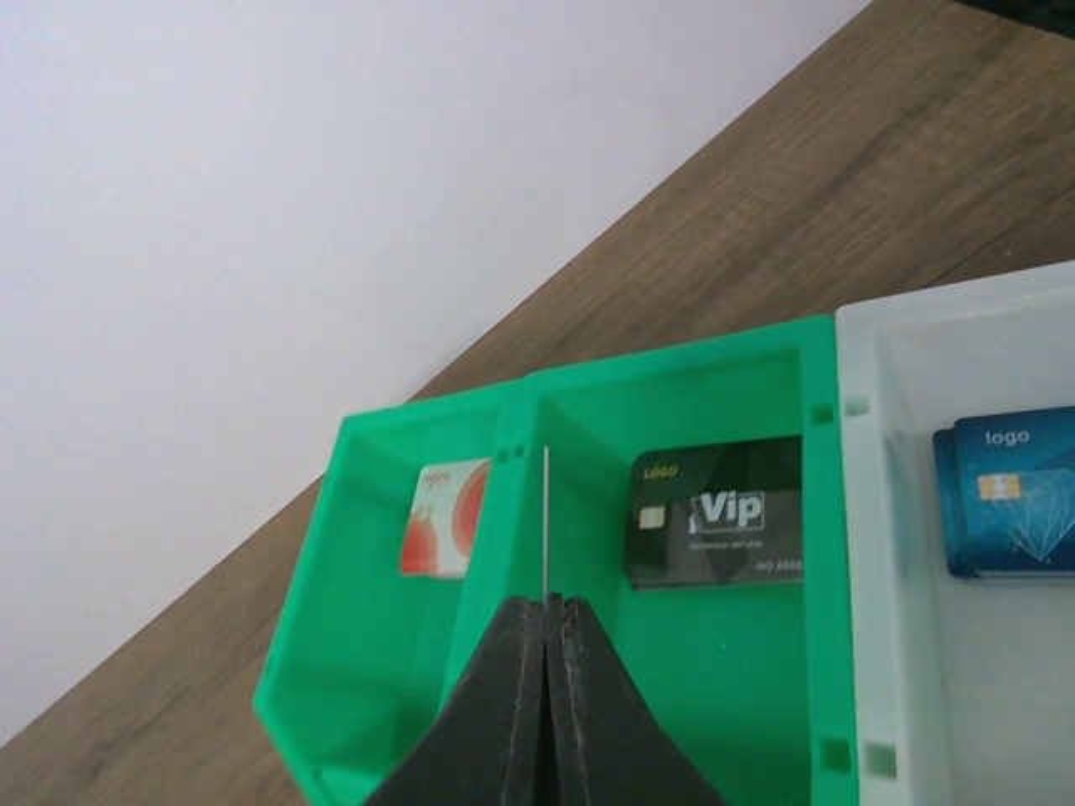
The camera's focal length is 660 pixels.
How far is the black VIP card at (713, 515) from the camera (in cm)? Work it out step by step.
Physical size: about 5.6 cm
Edges: (710, 445), (716, 583)
Size in pixels = sqrt((716 - 710)^2 + (583 - 445)^2) = 138 px
Distance from the camera = focal length * physical size / size in pixels = 660 * 5.6 / 138 = 26.8 cm
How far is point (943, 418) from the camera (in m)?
0.222
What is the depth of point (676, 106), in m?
0.370
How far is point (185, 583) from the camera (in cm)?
51.0
